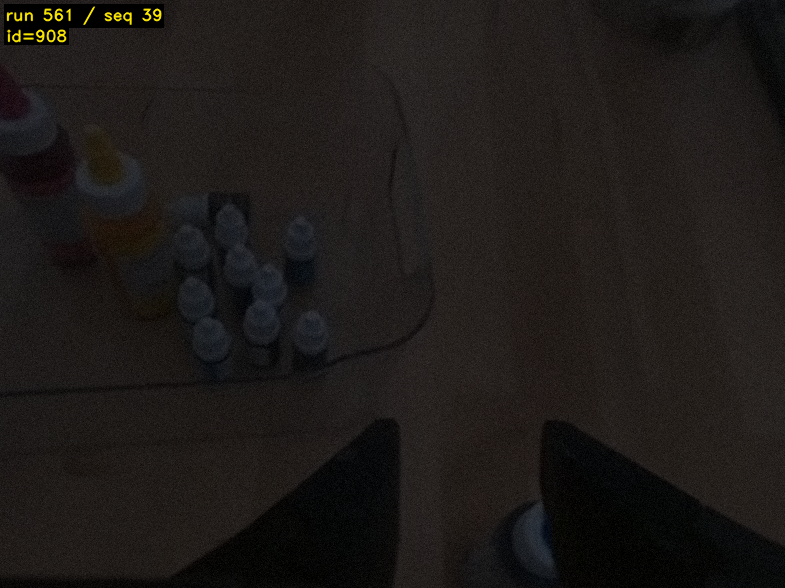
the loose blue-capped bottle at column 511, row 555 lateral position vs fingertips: 1 inch right.
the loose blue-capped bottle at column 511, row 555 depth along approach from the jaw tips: 4 inches.
